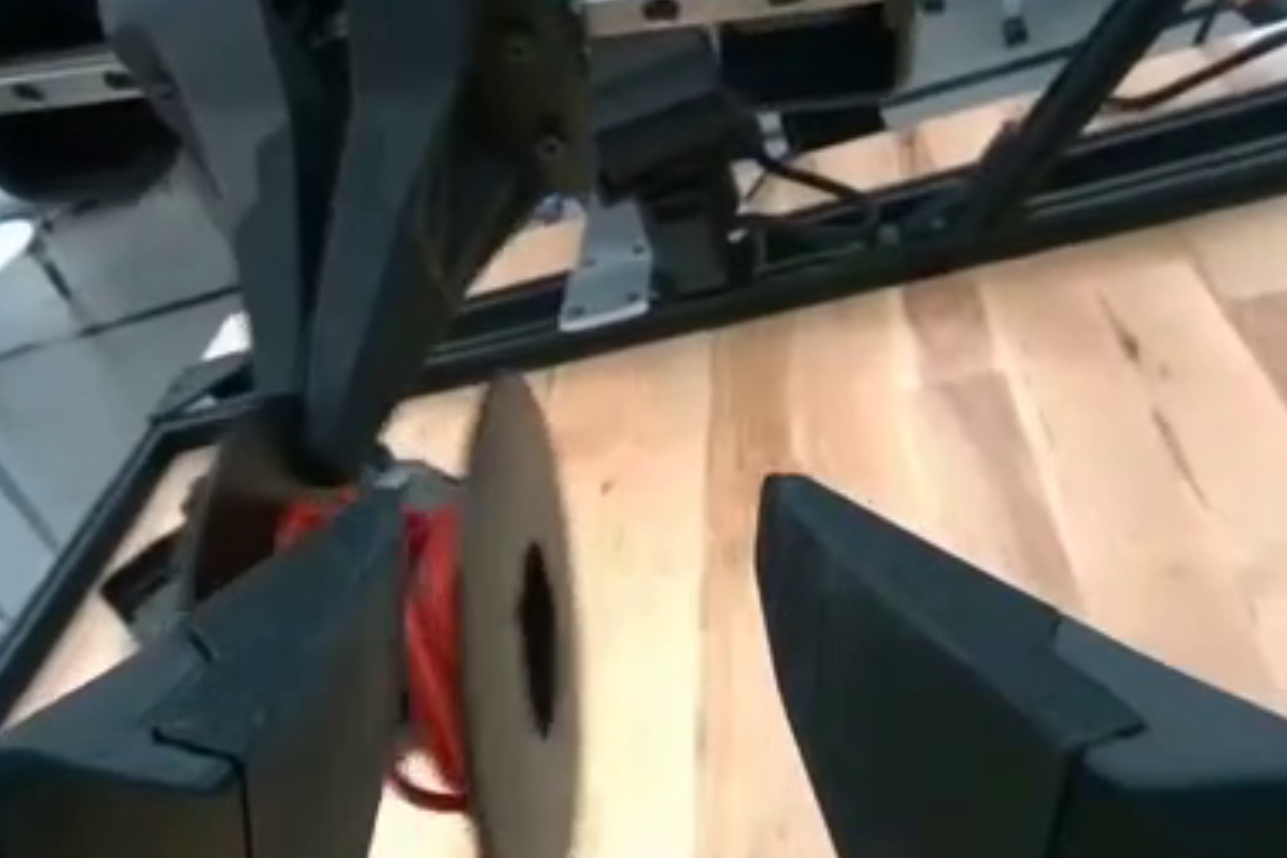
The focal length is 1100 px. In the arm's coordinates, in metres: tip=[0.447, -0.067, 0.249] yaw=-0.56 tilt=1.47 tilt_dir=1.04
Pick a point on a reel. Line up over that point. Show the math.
Reel: pixel (508, 633)
Going straight down, the gripper lands: below the picture
Offset right in the picture ≈ -0.018 m
Offset up in the picture ≈ 0.016 m
Picture right, in the arm's axes = (cos(yaw), sin(yaw)) = (cos(-0.56), sin(-0.56)) = (0.847, -0.531)
Picture up, in the arm's axes = (-sin(yaw), cos(yaw)) = (0.531, 0.847)
Move = offset right × picture right + offset up × picture up = -0.018 × (0.847, -0.531) + 0.016 × (0.531, 0.847) = (-0.007, 0.023) m
New position = tip + move = (0.447, -0.067) + (-0.007, 0.023) = (0.440, -0.044) m
Distance to move = √((-0.007)² + 0.023²) = 0.024 m
Lined up already (within 0.02 m)? 0.024 ≥ 0.02, so no
